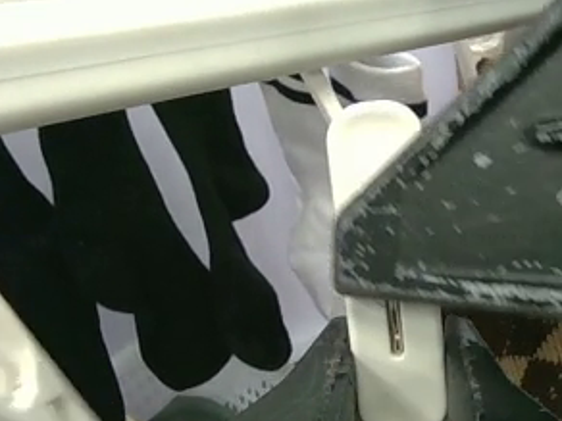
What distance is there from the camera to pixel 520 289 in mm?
94

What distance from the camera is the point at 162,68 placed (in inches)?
4.19

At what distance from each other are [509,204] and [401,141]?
2.7 centimetres

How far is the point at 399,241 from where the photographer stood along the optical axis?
105 millimetres

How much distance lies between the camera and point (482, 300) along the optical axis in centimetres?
9.8

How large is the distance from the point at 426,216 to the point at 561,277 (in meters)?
0.020

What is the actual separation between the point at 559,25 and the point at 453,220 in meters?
0.029

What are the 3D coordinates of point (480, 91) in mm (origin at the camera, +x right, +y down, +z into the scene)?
(26, -16, 97)

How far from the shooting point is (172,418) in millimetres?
631

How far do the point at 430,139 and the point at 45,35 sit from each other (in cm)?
5.1

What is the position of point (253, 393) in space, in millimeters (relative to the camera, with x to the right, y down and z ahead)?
(-22, 150, 622)

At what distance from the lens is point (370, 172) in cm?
11.9

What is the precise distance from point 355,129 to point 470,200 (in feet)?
0.086

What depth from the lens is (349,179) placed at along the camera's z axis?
11.9 centimetres

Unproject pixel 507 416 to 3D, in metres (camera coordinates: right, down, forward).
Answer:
(0.028, 0.026, 0.089)

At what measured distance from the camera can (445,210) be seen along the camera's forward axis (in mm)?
101

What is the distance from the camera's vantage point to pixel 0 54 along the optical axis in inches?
3.90
